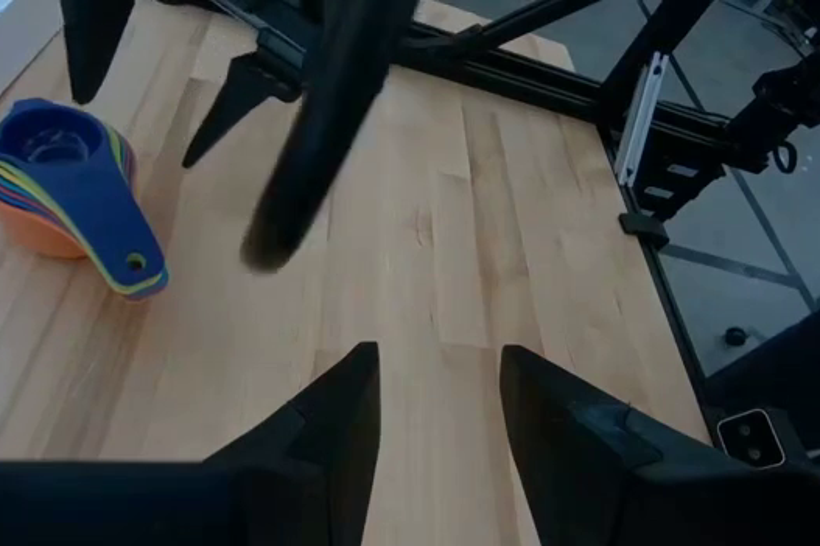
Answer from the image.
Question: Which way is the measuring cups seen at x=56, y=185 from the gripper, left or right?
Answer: Left.

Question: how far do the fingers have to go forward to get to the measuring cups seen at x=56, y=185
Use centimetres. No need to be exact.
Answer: 18 cm.

